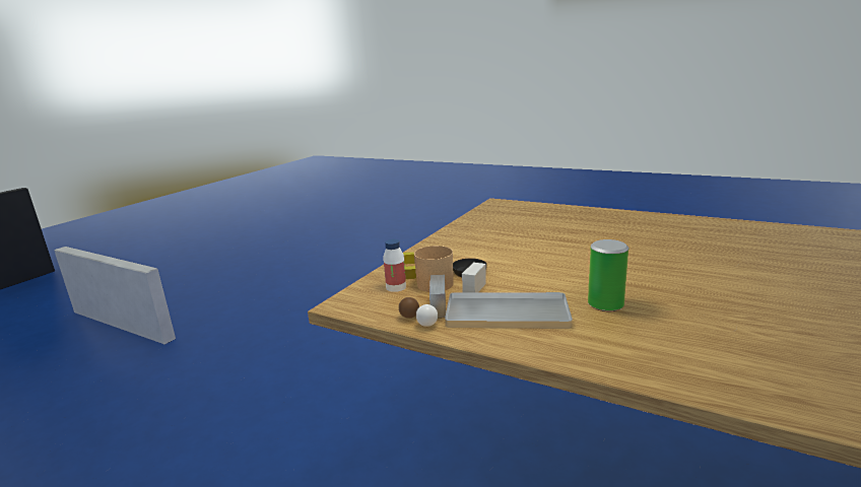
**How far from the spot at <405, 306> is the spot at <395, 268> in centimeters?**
About 13.8 centimeters.

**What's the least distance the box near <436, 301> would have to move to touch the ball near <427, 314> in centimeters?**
About 0.6 centimeters.

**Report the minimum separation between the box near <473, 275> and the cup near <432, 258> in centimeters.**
About 3.5 centimeters.

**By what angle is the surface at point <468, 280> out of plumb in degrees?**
About 1 degree.

